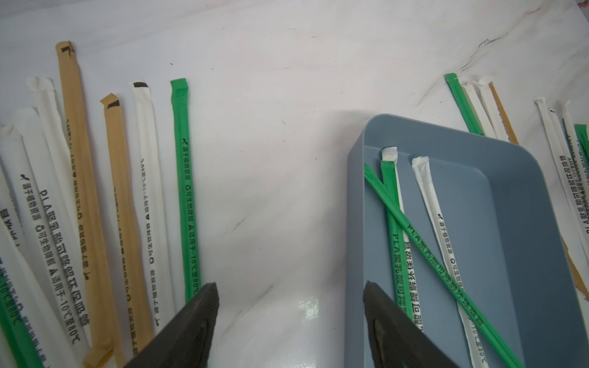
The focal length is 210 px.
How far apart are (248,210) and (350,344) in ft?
0.384

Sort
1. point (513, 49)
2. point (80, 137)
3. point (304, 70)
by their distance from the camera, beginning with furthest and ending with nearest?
point (513, 49) → point (304, 70) → point (80, 137)

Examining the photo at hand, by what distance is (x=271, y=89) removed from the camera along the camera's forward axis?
0.673 feet

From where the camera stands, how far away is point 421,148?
0.207 metres

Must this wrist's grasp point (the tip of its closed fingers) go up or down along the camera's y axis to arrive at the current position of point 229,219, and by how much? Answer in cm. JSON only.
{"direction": "up", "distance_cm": 2.1}

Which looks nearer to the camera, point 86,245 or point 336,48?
point 86,245

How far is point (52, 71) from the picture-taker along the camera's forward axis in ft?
0.548

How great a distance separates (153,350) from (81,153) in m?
0.159

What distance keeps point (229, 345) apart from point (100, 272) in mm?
95

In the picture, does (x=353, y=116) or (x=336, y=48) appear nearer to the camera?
(x=353, y=116)

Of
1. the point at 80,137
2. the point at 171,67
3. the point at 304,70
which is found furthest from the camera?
the point at 304,70

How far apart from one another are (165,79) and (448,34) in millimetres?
366

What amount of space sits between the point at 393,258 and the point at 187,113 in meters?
0.212

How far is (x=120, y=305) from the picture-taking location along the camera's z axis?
0.136 metres

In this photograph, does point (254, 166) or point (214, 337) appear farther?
point (254, 166)

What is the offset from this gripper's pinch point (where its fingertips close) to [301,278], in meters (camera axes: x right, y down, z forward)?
(0.007, 0.022, 0.067)

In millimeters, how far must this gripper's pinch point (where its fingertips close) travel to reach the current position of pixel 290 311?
73

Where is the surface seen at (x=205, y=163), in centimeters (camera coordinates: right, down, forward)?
(-7.2, -1.3, 17.2)

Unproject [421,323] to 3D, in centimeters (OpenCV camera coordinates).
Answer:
(10.2, 10.6, 16.3)

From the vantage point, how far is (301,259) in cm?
16.7

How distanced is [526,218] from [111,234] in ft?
1.171

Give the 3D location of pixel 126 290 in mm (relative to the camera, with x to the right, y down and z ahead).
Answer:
(-109, 68, 136)

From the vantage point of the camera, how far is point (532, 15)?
0.351 meters

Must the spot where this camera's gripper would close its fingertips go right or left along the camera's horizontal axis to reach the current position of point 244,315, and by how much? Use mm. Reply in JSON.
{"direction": "left", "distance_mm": 35}

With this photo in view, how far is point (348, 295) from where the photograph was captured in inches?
6.28

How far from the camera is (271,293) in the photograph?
15.6 centimetres

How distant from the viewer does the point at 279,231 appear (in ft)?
0.555
